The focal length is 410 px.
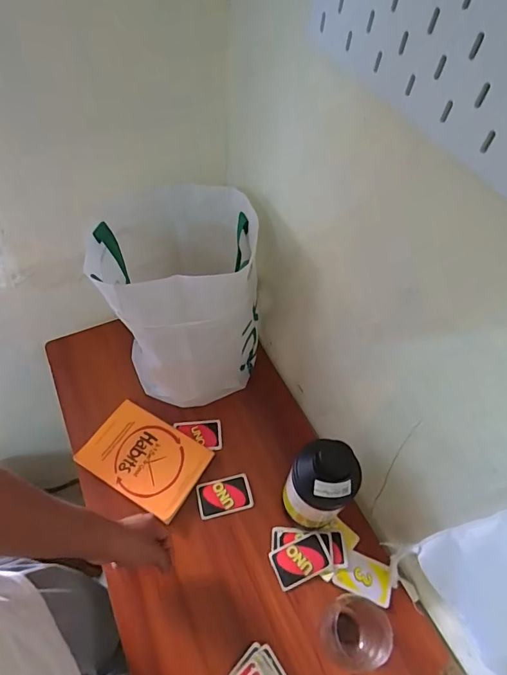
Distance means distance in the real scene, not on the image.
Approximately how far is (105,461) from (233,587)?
0.290 m

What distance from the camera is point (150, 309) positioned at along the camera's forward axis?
1.832 feet

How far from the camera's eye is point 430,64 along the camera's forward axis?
28.7cm

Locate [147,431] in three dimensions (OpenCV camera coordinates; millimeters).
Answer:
(-190, 168, 736)

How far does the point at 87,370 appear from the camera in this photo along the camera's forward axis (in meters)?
0.802

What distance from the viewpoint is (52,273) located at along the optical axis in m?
0.706

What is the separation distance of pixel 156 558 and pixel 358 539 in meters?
0.318

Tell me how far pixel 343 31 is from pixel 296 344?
0.459 metres

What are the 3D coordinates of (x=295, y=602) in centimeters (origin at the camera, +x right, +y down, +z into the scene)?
(6.2, 38.9, 60.1)

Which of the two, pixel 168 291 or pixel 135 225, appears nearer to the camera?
pixel 168 291

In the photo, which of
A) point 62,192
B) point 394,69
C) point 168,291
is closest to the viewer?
point 394,69

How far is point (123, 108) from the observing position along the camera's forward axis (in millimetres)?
584

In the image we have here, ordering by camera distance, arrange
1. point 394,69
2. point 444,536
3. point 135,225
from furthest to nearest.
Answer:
1. point 135,225
2. point 444,536
3. point 394,69

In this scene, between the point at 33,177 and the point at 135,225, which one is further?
the point at 135,225

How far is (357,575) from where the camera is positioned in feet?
2.067

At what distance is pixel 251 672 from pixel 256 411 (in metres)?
0.390

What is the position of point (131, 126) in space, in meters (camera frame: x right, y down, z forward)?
(-0.191, -0.330, 0.644)

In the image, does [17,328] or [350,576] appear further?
[17,328]

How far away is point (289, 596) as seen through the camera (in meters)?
0.609

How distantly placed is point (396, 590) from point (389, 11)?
0.708 metres

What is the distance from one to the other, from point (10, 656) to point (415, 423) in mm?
439

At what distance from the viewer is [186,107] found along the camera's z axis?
0.613 metres

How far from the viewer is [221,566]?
0.619m
